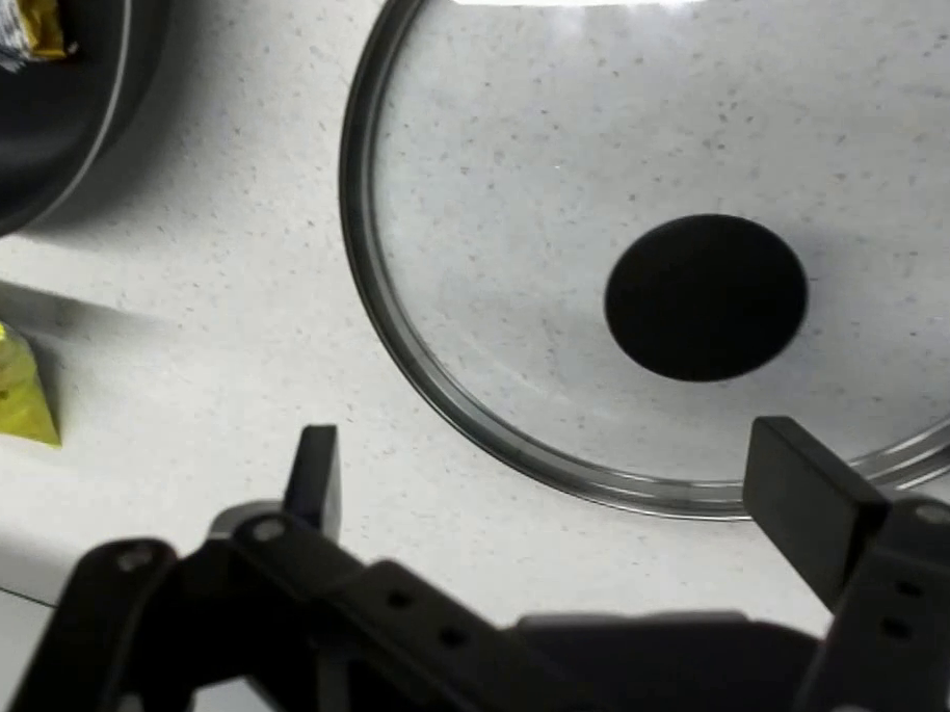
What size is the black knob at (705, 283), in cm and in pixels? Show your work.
Real size ≈ 5.5 cm
Edges: (705, 214), (705, 381)
Apparent size = 381 - 214 = 167 px
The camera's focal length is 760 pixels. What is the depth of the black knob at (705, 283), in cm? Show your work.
Depth = focal length * real size / apparent size = 760 * 5.5 / 167 = 25.0 cm
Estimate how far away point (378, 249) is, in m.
0.336
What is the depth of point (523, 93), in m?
0.283
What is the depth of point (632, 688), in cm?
8.7
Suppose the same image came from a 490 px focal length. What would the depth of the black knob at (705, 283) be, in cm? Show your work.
Depth = focal length * real size / apparent size = 490 * 5.5 / 167 = 16.1 cm
